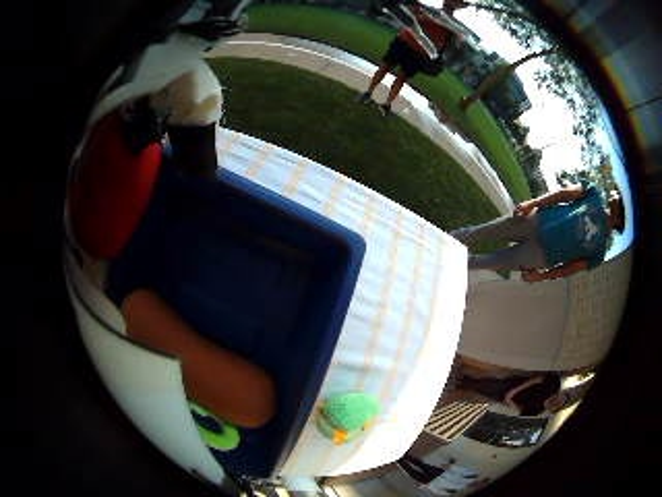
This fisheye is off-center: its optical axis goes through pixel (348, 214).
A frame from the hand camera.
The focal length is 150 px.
**How far back from the lens is the surface at column 418, row 264? Use cm.**
Its depth is about 28.2 centimeters.

**How far back from the lens is the surface at column 420, row 268? Use cm.**
Its depth is about 28.2 centimeters.

**How far back from the lens is the surface at column 307, row 305? Use cm.**
Its depth is about 16.4 centimeters.

**How far back from the lens is the surface at column 412, row 220? Use cm.**
Its depth is about 30.4 centimeters.

**How far back from the lens is the surface at column 454, row 179? Use cm.**
Its depth is about 189.8 centimeters.

**How far back from the lens is the surface at column 338, row 127? Use cm.**
Its depth is about 129.8 centimeters.

**How far does the camera sit from the surface at column 379, row 257? Use cm.**
It's 25.1 centimeters away.

**Find the distance between the surface at column 412, row 220 and the surface at column 420, row 268. Use cm.**
approx 9.6 centimeters

